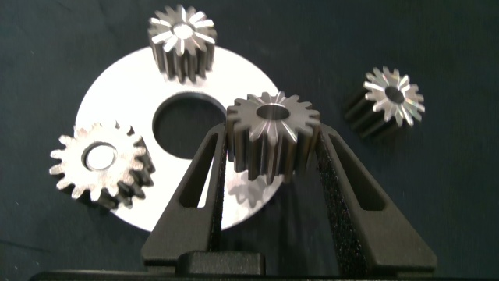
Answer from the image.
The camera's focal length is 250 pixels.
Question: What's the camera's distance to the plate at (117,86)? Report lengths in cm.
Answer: 16.4

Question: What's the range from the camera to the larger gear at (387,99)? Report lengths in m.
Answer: 0.179

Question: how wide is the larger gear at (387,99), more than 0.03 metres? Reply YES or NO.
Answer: YES

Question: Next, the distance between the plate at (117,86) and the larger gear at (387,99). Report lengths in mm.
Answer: 185

